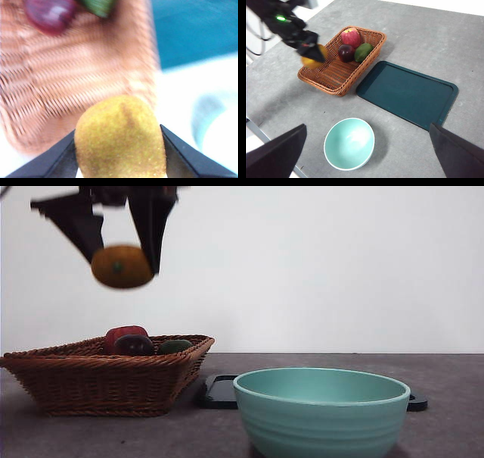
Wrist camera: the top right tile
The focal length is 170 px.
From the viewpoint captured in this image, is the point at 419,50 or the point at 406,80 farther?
the point at 419,50

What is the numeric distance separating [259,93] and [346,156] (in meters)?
0.43

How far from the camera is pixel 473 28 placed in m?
0.60

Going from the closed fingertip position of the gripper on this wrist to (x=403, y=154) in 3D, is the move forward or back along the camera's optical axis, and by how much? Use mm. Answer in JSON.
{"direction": "forward", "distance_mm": 273}

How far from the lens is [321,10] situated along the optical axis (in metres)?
0.92

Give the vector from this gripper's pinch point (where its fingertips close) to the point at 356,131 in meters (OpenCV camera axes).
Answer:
(-0.032, 0.085, 0.323)

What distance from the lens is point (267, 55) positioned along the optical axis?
29.83 inches

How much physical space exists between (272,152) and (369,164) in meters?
0.35

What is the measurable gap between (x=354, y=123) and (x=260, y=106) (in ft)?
1.20

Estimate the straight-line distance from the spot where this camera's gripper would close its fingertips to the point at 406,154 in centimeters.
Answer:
31.3

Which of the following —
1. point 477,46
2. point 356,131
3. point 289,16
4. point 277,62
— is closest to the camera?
point 289,16

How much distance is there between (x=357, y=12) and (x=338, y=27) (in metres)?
0.14

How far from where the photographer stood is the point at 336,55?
0.63m

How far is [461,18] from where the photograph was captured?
2.132 feet

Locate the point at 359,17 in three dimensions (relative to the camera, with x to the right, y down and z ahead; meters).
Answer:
(-0.040, -0.338, 0.798)

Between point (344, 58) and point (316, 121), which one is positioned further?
point (344, 58)

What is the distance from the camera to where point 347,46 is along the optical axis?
1.871 feet

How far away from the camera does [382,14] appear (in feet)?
2.54

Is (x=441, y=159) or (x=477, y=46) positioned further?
(x=477, y=46)

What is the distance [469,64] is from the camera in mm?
513

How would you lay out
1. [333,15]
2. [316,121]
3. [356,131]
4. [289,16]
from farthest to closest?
[333,15]
[316,121]
[356,131]
[289,16]

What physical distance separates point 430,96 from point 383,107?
13.5 cm

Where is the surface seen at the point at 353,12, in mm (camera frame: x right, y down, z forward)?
(-73, -377, 836)

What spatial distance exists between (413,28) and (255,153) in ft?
2.25

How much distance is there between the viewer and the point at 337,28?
77.5 cm

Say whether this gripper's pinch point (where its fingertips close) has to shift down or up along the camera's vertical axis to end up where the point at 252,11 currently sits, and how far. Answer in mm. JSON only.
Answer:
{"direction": "up", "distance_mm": 198}

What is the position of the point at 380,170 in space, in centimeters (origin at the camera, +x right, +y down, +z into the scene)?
(2.9, 18.9, 38.7)
